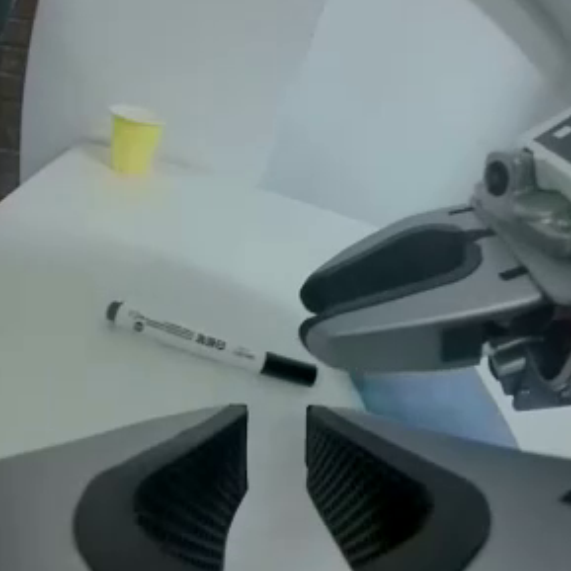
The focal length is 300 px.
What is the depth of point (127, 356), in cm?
17.1
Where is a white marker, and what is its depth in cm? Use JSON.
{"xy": [121, 313], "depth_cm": 17.9}
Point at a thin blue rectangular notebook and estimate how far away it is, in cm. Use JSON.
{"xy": [431, 400], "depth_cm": 22.2}
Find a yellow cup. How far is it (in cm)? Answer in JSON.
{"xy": [139, 131], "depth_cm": 32.4}
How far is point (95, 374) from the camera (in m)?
0.15
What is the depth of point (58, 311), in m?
0.17
